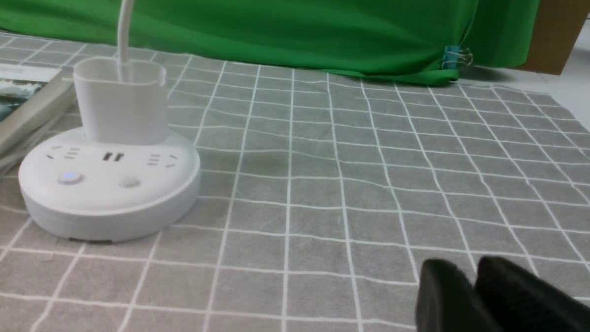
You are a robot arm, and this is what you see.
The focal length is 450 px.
Give me the depth of the surface at [53, 225]. Answer in centimeters. Just the number.
31.4
How far is the surface at [452, 315] from where the picture was taken (centimeters)? Just the number.
9.0
Please tell me whether the surface at [475, 100] or the surface at [27, 219] is farther from the camera.
surface at [475, 100]
What depth would a depth sensor at the camera report for the surface at [416, 56] (centimeters)? Just the number.
64.8
The surface at [189, 312] — depth (centimeters)? Just the number.
28.1
What's the camera depth reading for the surface at [367, 5] (centimeters)? Just the number.
61.7
